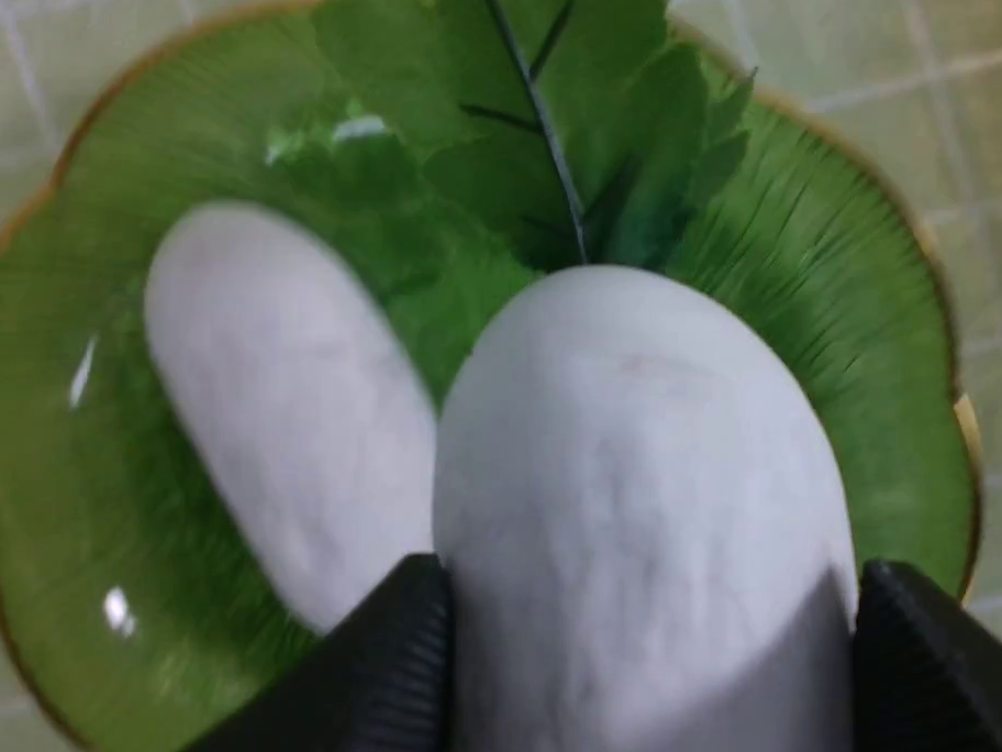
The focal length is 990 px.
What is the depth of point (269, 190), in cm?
24.0
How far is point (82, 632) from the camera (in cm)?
24.9
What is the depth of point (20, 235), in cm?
22.9
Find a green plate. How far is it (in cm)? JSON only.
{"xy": [151, 630], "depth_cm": 26.1}
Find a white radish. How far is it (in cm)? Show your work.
Location: (292, 383)
Endpoints: (200, 454), (399, 342)
Size in the image = √((399 - 200)² + (454 - 342)²) = 228 px
Actual size ≈ 5.2 cm
Depth = focal length · actual size / size in the image = 990 · 5.2 / 228 = 22.6 cm
